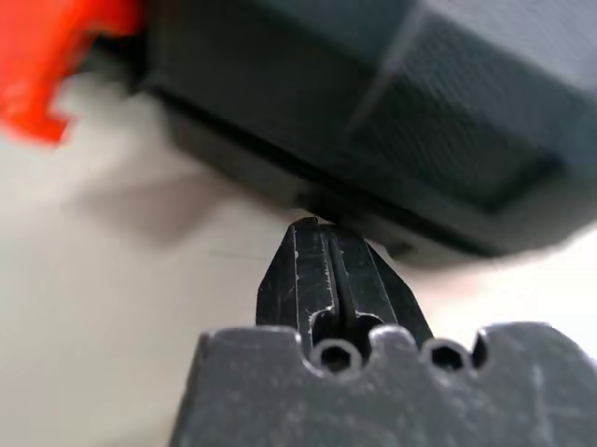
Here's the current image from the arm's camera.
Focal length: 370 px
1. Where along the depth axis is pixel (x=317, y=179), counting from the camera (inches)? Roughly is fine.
3 inches
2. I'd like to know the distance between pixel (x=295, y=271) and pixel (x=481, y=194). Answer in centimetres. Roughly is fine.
4 centimetres
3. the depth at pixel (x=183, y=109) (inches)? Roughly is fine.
3 inches
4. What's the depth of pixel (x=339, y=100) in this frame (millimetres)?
61 millimetres
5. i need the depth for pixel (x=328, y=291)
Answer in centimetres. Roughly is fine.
6 centimetres
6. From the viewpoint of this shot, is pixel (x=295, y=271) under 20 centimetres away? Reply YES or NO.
YES
